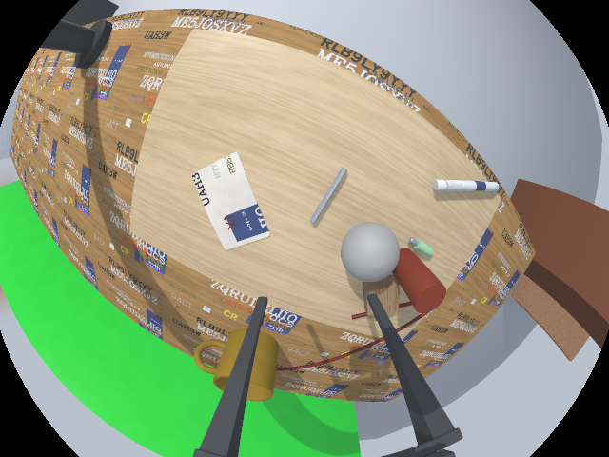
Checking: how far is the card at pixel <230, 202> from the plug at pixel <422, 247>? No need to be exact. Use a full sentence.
The plug at pixel <422, 247> lies at a distance from the card at pixel <230, 202> of about 20 centimeters.
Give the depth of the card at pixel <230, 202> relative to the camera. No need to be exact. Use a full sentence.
Looking through the camera, the card at pixel <230, 202> is about 18 centimeters away.
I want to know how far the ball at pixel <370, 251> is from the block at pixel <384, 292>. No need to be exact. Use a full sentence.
From the ball at pixel <370, 251> to the block at pixel <384, 292> it is 8 centimeters.
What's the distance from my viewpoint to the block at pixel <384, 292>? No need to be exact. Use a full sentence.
From the viewpoint of this photo, the block at pixel <384, 292> is 19 centimeters away.
